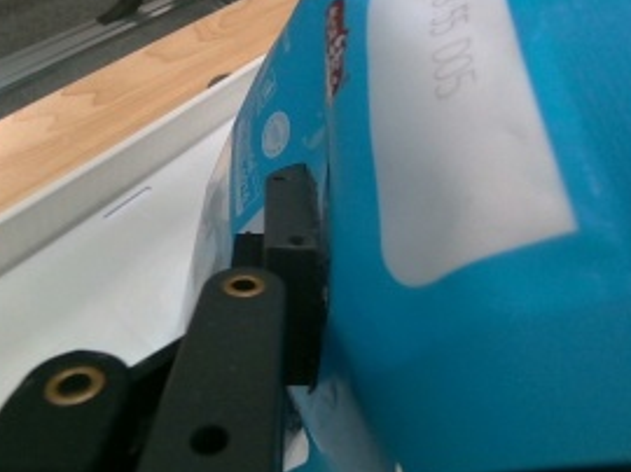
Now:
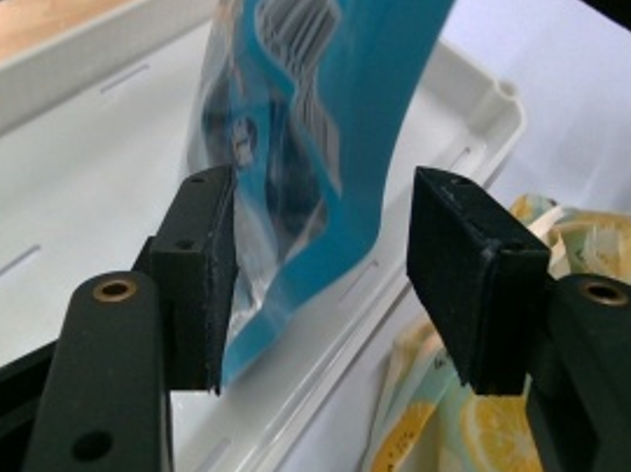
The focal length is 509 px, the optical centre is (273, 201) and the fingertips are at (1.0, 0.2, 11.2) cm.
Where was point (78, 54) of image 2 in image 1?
[84, 188]
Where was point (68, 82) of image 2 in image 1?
[74, 212]
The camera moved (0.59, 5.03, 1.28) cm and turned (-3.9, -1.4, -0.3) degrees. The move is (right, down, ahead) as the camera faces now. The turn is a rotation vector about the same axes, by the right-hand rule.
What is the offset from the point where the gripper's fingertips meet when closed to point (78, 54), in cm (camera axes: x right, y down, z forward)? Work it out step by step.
Match in image 1: (84, 188)
Lens distortion: small
Corrected for the turn = (84, 188) rotated by (3.9, 1.4, 0.3) degrees = (97, 153)
Parallax in y = 153 − 54 = 99 px
Pixels from centre = 153 − 201 = -48 px
Depth = (focal length × move down − pixels from centre × move ahead) / parallax = (509 × 5.03 − (-48) × 1.28) / 99 = (2560.27 − (-61.44)) / 99 = 2621.71 / 99 = 26.5 cm
Right of the camera = (x − centre x) × depth / focal length = (78 − 273) × 26.5 / 509 = -10.2 cm
Down from the camera = (y − centre y) × depth / focal length = (54 − 201) × 26.5 / 509 = -7.7 cm
From the fingertips = (right, down, depth) − fingertips = (-10.2, -7.7, 26.5) − (1.0, 0.2, 11.2) = (-11.2, -7.9, 15.3) cm
Is that point where the fingertips would close? no
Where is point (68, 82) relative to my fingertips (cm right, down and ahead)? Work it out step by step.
Match in image 1: (74, 212)
Lens distortion: small
Corrected for the turn = (74, 212) rotated by (3.9, 1.4, 0.3) degrees = (88, 176)
Parallax in y = 176 − 82 = 94 px
Pixels from centre = 176 − 201 = -25 px
Depth = (focal length × move down − pixels from centre × move ahead) / parallax = (509 × 5.03 − (-25) × 1.28) / 94 = (2560.27 − (-32)) / 94 = 2592.27 / 94 = 27.6 cm
Right of the camera = (x − centre x) × depth / focal length = (68 − 273) × 27.6 / 509 = -11.1 cm
Down from the camera = (y − centre y) × depth / focal length = (82 − 201) × 27.6 / 509 = -6.5 cm
From the fingertips = (right, down, depth) − fingertips = (-11.1, -6.5, 27.6) − (1.0, 0.2, 11.2) = (-12.1, -6.7, 16.4) cm
Is that point where the fingertips would close? no
